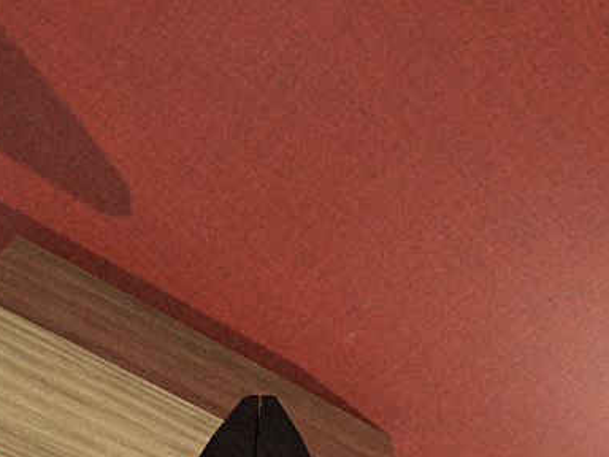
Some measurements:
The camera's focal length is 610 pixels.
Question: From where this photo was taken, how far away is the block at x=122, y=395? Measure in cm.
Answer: The z-distance from the camera to the block at x=122, y=395 is 15.3 cm.

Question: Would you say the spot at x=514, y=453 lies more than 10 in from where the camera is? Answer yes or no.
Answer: no

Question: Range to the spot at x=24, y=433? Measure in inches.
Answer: The range from the camera to the spot at x=24, y=433 is 6.2 in.

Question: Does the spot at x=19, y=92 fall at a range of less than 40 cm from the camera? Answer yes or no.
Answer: yes

